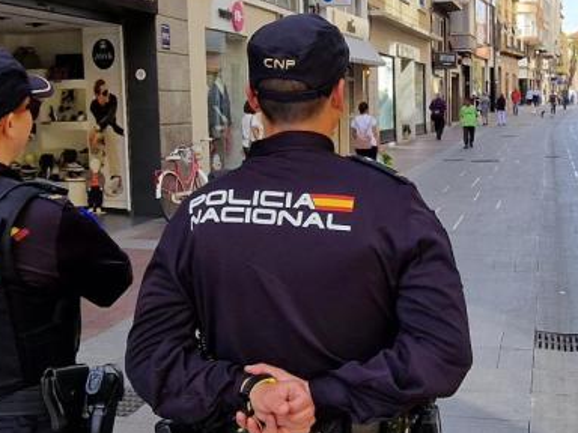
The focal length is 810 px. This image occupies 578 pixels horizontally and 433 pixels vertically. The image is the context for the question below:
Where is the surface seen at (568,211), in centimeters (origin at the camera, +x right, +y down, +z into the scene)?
(417, -7, 1156)

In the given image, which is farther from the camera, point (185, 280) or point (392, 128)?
point (392, 128)

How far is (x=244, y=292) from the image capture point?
6.11 ft

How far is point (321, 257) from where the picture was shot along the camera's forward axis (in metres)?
1.77

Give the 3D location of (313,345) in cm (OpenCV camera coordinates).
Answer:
(6, 28, 181)

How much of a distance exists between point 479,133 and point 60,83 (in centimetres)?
2389

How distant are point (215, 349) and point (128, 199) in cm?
1075

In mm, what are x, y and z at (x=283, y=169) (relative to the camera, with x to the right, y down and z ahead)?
(-6, -110, 1879)

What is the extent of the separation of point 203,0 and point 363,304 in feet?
40.0

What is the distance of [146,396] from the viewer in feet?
6.32

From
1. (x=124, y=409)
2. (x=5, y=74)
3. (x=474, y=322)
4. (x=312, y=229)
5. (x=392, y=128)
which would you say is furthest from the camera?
(x=392, y=128)

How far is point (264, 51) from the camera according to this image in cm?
188

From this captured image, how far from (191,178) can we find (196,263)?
10.0 meters

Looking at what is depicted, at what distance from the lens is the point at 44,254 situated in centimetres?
226

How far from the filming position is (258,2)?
15531 mm

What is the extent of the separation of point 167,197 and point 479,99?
114 ft

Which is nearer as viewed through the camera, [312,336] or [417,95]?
[312,336]

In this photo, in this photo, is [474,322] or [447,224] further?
[447,224]

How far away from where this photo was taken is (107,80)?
12.3 meters

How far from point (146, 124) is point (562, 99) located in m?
70.7

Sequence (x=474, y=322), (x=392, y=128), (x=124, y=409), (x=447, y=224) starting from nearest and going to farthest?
(x=124, y=409) < (x=474, y=322) < (x=447, y=224) < (x=392, y=128)

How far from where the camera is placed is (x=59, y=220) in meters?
2.30

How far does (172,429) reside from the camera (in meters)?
2.04
